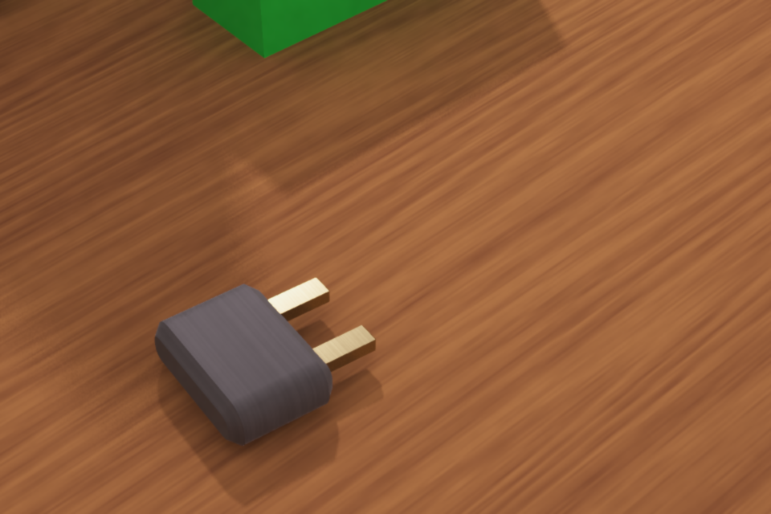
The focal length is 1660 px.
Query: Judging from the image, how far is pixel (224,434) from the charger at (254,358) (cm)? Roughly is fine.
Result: approximately 2 centimetres
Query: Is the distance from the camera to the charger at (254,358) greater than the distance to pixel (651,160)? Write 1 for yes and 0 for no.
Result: 0
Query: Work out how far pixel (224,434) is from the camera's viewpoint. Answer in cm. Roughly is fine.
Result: approximately 41 centimetres
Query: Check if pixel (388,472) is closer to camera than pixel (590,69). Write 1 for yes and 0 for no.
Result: 1
